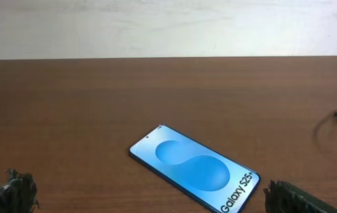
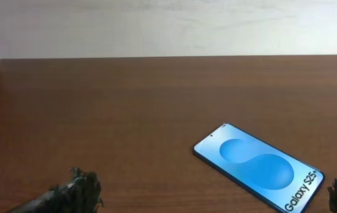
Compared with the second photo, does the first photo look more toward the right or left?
right

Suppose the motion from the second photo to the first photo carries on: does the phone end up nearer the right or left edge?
left

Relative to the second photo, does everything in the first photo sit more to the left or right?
left

